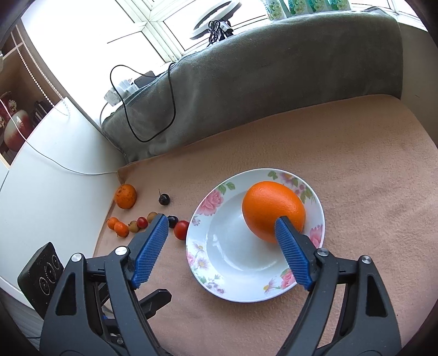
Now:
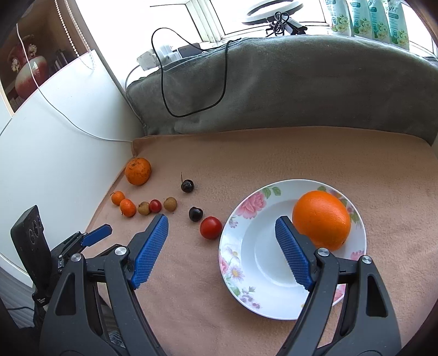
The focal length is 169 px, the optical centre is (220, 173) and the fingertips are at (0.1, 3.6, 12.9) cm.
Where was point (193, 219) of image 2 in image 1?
[170, 227]
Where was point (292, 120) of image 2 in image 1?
[242, 118]
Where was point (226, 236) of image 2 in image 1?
[191, 233]
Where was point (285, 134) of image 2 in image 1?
[240, 133]
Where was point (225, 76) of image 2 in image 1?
[172, 97]
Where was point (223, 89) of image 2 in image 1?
[174, 108]
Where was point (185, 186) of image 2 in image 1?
[161, 200]
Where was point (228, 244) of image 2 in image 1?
[194, 240]
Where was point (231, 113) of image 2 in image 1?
[188, 127]
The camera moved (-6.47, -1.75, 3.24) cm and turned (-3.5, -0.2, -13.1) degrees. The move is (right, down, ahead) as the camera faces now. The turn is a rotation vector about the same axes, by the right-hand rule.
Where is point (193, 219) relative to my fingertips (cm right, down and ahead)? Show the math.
Same point in image 1: (170, 227)
Lens distortion: too large to triangulate
Estimated depth ≈ 26.7 cm
Right of the camera ≈ -4.4 cm
Down from the camera ≈ 7.7 cm
From the fingertips = (right, down, depth) - fingertips = (-4.4, 7.7, 26.7) - (0.1, 3.6, 12.9) = (-4.5, 4.1, 13.8) cm
Between the fingers? no
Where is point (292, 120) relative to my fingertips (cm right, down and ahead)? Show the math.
Same point in image 1: (242, 118)
Lens distortion: too large to triangulate
Estimated depth ≈ 29.2 cm
Right of the camera ≈ 13.8 cm
Down from the camera ≈ -10.0 cm
From the fingertips = (right, down, depth) - fingertips = (13.8, -10.0, 29.2) - (0.1, 3.6, 12.9) = (13.7, -13.6, 16.3) cm
Between the fingers? no
